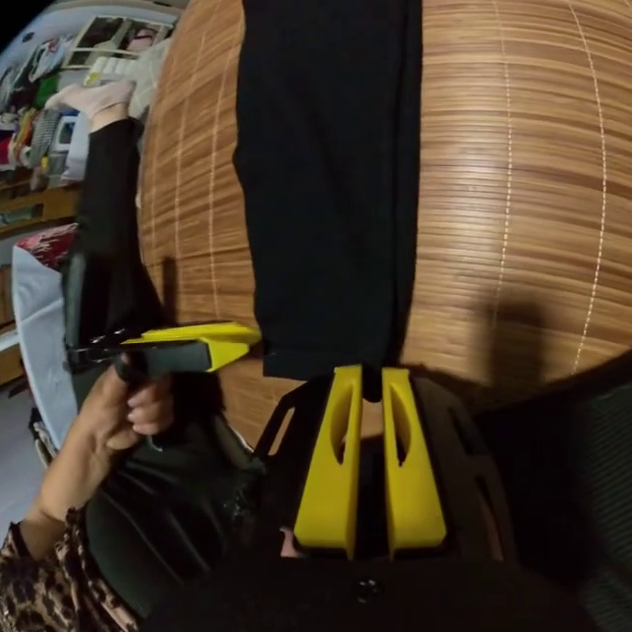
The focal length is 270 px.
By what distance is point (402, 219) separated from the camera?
16.9 centimetres

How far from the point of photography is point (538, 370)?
134 mm

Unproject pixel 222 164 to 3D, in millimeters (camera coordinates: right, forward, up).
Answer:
(-97, 259, 153)

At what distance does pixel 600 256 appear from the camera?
0.103 metres

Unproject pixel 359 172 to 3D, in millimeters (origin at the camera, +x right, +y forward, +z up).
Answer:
(25, 177, 98)

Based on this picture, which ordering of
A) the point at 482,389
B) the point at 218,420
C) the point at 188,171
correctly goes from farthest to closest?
the point at 218,420 → the point at 188,171 → the point at 482,389

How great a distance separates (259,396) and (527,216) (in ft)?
0.958

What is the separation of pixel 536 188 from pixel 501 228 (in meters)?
0.034

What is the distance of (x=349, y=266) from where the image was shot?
0.195 metres

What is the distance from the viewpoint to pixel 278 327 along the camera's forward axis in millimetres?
239

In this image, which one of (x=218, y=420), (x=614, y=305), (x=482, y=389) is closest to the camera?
(x=614, y=305)

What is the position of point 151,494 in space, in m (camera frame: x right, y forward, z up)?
(-0.203, 0.249, -0.187)

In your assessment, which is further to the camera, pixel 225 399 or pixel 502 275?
pixel 225 399

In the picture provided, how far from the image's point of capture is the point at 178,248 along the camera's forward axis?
326 millimetres

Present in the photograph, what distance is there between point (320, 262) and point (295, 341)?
7.0 cm

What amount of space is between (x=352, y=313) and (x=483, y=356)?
0.319 ft

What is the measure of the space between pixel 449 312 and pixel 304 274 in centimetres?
11.0

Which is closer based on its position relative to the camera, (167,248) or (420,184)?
(420,184)

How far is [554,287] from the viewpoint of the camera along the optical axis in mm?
123

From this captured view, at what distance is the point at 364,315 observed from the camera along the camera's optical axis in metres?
0.197

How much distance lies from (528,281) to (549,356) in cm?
5.0

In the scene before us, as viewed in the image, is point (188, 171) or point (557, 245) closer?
point (557, 245)

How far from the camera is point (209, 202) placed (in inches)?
10.92
